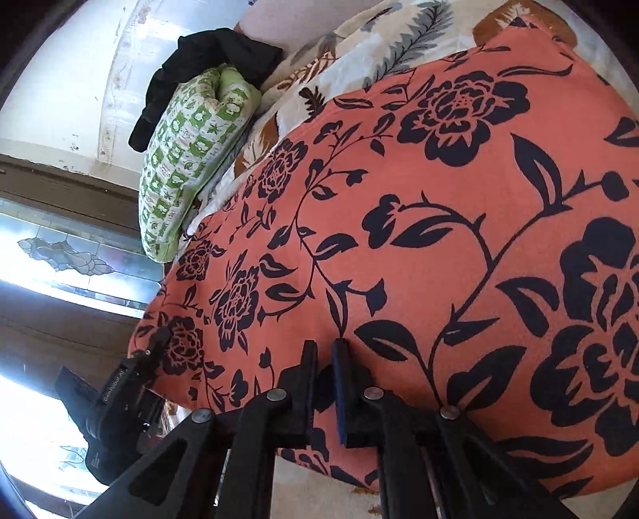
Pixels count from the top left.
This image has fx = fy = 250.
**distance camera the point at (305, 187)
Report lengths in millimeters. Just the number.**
166

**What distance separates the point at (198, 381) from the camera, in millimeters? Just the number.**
201

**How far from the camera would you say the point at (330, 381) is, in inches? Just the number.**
4.2

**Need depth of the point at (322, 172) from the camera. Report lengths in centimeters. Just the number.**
15.6

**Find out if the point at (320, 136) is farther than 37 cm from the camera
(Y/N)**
N

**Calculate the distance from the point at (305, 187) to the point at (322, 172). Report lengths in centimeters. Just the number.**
1.7

